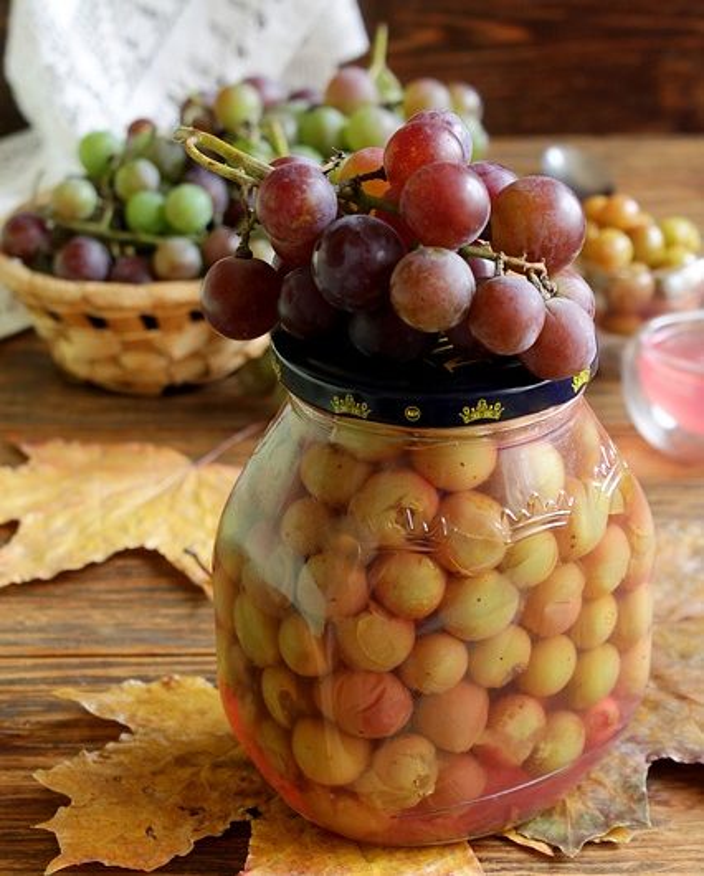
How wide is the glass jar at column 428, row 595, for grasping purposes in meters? ~0.112 m
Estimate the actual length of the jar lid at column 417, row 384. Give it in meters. ~0.073 m
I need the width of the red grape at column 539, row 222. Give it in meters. ~0.024 m
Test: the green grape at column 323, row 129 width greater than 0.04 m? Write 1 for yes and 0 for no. 0
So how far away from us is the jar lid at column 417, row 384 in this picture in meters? ~0.529 m
